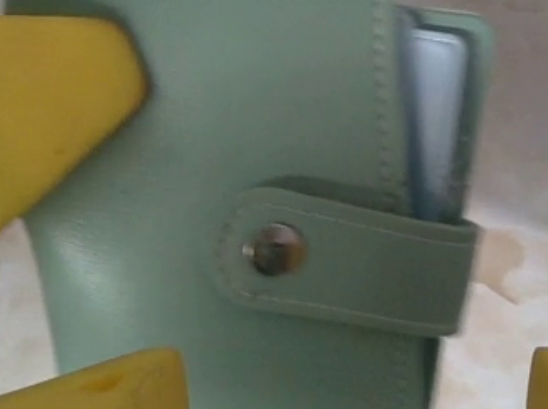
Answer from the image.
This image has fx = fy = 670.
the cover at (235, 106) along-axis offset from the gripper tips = 4.0 cm
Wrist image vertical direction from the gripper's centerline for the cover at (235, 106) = up
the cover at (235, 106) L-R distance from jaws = 2.1 cm to the left
